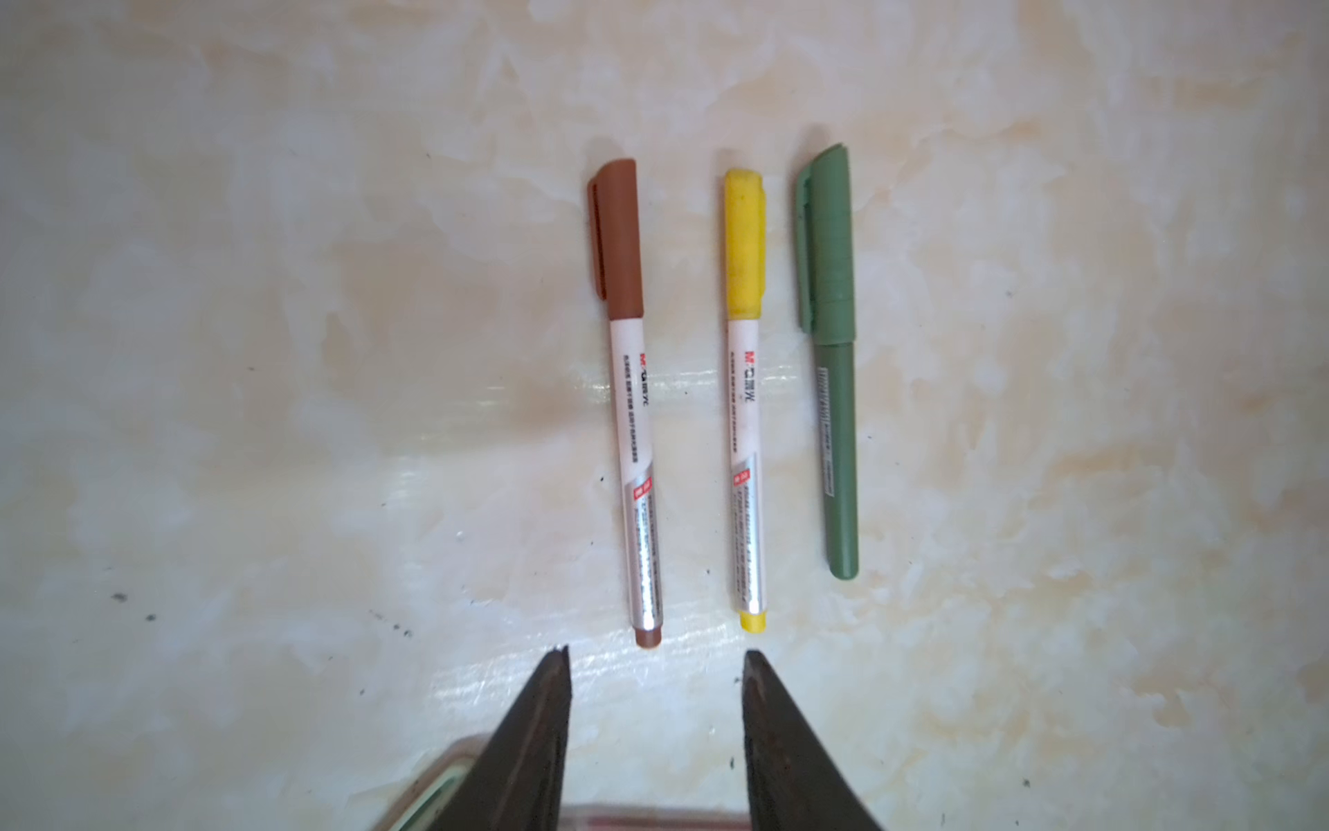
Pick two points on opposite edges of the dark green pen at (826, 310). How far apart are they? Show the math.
Real size ≈ 13.5 cm
Edge pixels: (820, 154), (837, 577)
Apparent size = √((837 - 820)² + (577 - 154)²) = 423 px
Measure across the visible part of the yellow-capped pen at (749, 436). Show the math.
Real size ≈ 14.1 cm
Edge pixels: (744, 169), (754, 632)
Apparent size = √((754 - 744)² + (632 - 169)²) = 463 px
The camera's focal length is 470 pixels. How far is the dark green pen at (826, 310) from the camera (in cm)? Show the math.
Distance from the camera = focal length × real size / apparent size = 470 × 13.5 / 423 = 15.0 cm
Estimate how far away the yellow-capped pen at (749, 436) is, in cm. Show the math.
Distance from the camera = focal length × real size / apparent size = 470 × 14.1 / 463 = 14.3 cm
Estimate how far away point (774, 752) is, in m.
0.070
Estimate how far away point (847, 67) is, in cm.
15.5
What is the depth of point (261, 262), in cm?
12.5
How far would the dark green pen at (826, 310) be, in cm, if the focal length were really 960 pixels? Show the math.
Distance from the camera = focal length × real size / apparent size = 960 × 13.5 / 423 = 30.6 cm
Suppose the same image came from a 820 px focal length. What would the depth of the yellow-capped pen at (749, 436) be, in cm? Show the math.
Distance from the camera = focal length × real size / apparent size = 820 × 14.1 / 463 = 25.0 cm
